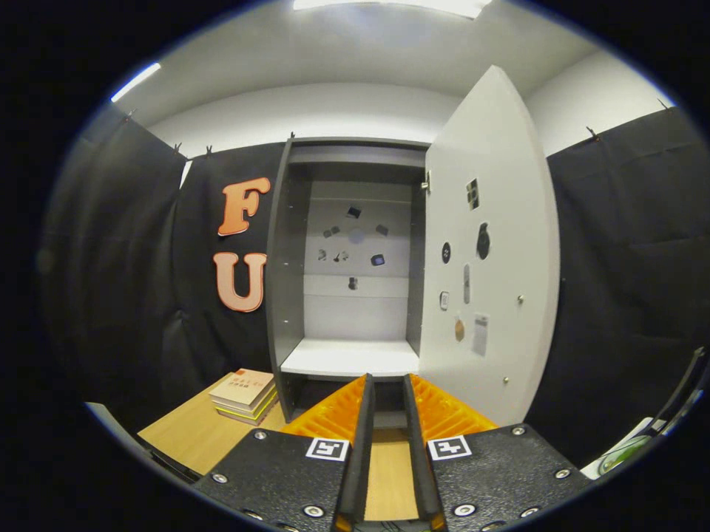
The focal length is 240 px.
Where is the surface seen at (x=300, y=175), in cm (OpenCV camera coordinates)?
(-15.1, -27.4, 59.4)

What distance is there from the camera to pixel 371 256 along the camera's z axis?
0.752 meters

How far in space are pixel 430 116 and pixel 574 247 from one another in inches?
44.17

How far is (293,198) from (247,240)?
19.04 inches

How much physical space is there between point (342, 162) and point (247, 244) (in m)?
0.632

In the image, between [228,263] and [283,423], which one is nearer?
[283,423]

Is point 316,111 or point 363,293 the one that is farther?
point 316,111

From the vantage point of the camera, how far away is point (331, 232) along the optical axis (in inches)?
29.87

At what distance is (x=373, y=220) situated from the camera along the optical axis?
30.02 inches

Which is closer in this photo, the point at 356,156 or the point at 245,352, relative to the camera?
the point at 356,156

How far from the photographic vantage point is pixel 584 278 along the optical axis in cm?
61.7

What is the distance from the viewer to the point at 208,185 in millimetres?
978

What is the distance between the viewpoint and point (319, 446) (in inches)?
2.33

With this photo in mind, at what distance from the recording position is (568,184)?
0.686m

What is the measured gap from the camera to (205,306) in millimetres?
922

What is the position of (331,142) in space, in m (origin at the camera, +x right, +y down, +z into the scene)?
(-0.060, -0.304, 0.457)

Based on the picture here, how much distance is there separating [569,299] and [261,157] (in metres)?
1.544

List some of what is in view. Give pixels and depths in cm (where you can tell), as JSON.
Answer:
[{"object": "bare white shelf", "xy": [350, 358], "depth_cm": 54.4}, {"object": "small knob", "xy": [521, 298]}, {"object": "shoe cabinet", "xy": [287, 281], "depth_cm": 56.9}, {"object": "wooden table", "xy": [191, 436]}]
